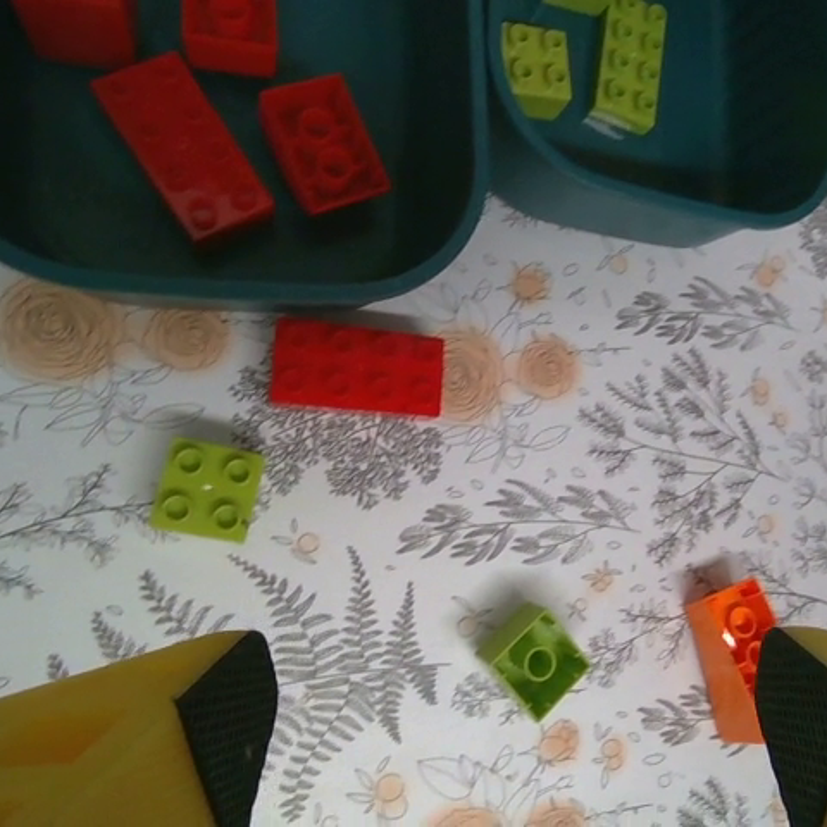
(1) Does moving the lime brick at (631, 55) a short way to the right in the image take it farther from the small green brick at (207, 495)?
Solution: Yes
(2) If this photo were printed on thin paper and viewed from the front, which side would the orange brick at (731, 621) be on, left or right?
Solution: Right
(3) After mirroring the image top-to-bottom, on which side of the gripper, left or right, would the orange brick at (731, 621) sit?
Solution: Right
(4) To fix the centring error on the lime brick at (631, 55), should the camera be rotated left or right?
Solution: Right
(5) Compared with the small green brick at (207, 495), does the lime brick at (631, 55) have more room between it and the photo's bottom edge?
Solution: Yes
